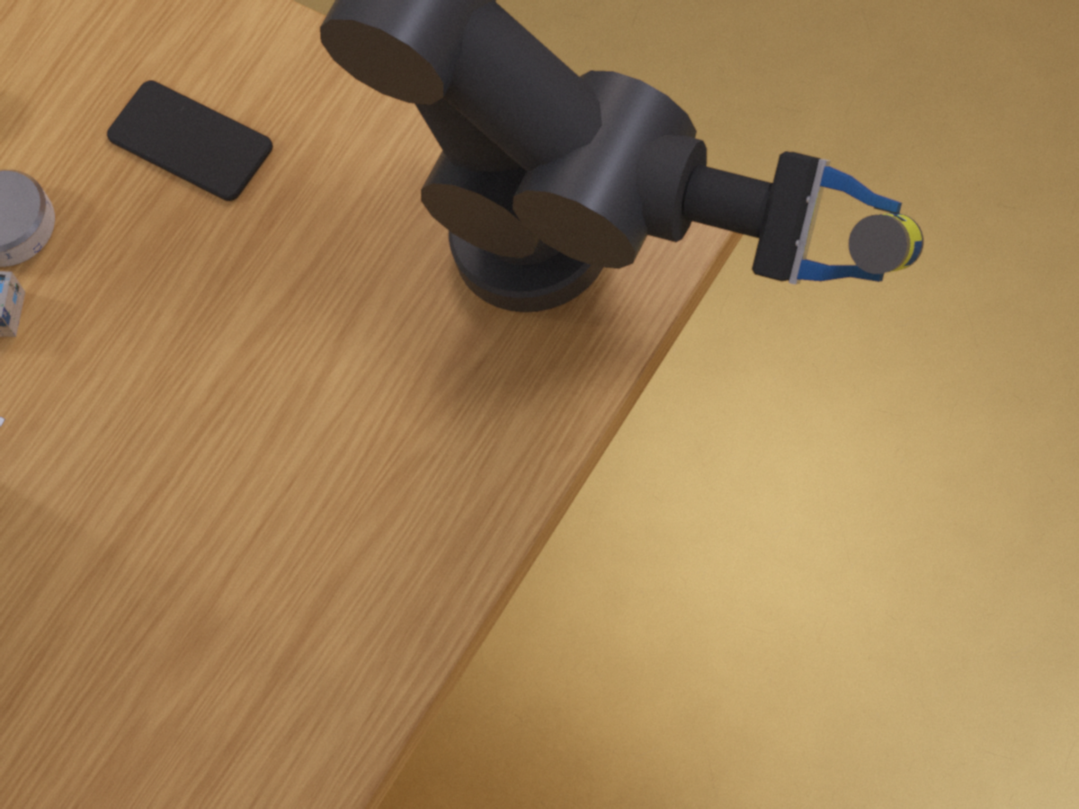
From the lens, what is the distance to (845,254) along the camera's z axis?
10.577 feet

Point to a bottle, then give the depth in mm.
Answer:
(886, 243), 2038 mm

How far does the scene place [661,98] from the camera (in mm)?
2123

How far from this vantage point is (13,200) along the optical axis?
8.073ft

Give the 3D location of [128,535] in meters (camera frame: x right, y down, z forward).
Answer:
(-0.348, 0.111, 2.340)

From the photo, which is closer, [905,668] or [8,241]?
[8,241]

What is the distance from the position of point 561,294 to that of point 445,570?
0.851 ft

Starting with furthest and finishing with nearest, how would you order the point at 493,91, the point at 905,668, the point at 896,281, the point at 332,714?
the point at 896,281
the point at 905,668
the point at 332,714
the point at 493,91

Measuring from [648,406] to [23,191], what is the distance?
943 mm

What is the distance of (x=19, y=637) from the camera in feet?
7.591

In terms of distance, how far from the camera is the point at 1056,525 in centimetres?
304.1

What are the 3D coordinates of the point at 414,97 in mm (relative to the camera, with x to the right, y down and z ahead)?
(-95, -234, 2106)

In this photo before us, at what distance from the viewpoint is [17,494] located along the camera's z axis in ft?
7.782

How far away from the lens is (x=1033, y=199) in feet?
10.558

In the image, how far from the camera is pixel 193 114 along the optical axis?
2503mm

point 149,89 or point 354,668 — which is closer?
point 354,668

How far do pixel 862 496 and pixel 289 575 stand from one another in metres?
0.974

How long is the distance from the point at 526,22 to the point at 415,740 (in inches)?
55.33
